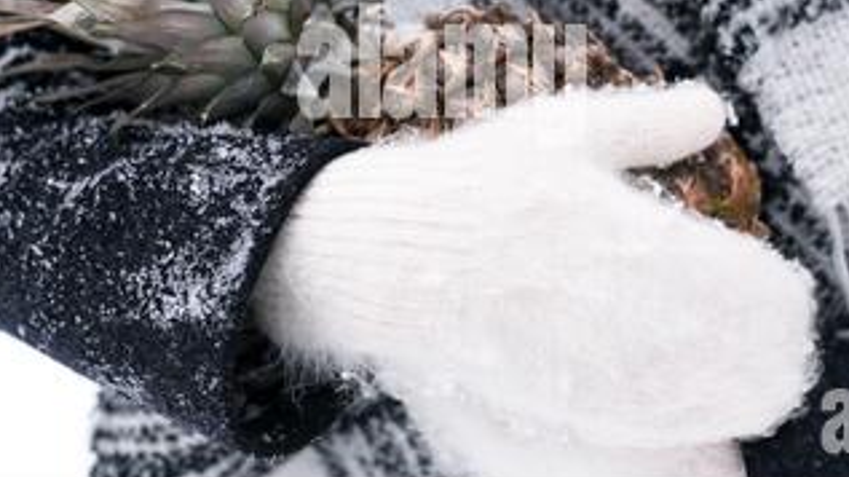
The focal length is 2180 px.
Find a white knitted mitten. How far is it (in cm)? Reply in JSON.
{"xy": [545, 277], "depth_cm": 75.3}
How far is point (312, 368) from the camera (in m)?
0.82
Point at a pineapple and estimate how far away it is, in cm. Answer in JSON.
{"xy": [239, 20], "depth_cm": 81.3}
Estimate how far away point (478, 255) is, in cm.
75.9
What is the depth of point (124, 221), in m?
0.82
